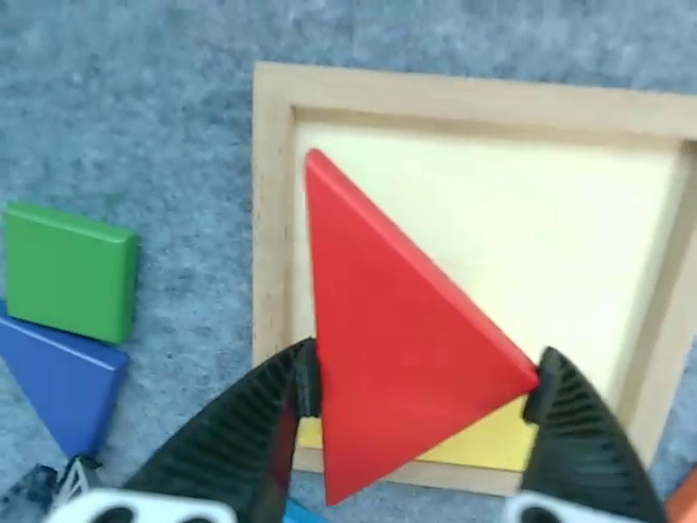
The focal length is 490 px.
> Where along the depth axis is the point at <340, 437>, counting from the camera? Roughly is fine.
5 inches
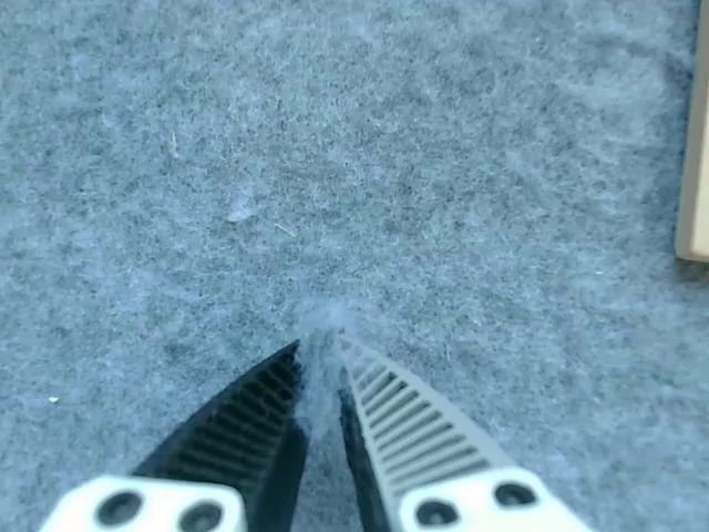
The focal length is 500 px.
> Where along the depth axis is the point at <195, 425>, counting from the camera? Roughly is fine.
4 inches
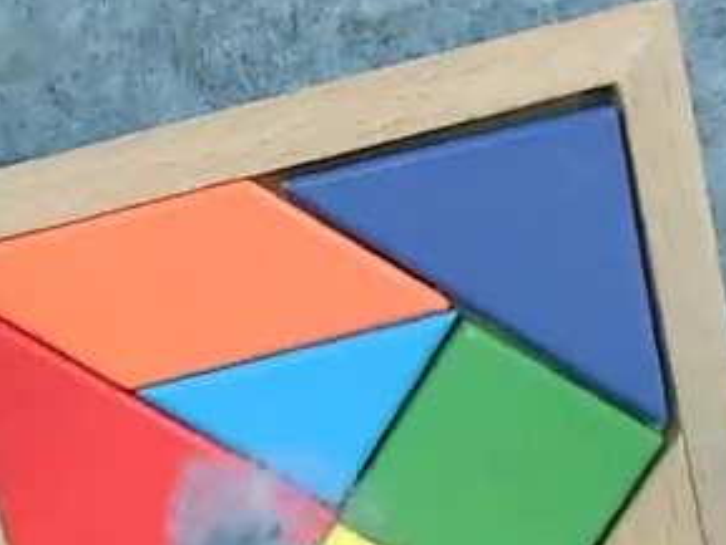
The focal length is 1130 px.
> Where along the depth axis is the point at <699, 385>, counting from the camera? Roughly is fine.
6 inches
